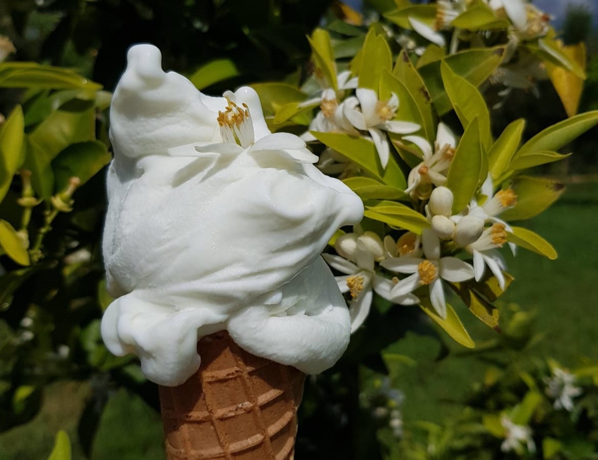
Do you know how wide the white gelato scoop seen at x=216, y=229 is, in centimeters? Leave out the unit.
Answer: 7.3
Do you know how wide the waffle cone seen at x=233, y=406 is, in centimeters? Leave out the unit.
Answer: 4.4
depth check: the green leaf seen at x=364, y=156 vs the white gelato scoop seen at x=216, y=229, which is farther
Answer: green leaf
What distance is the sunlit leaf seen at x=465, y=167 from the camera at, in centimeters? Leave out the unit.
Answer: 27.2
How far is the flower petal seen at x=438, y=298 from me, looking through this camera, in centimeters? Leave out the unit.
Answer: 28.2
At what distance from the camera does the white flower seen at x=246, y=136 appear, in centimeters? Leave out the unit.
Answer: 25.2
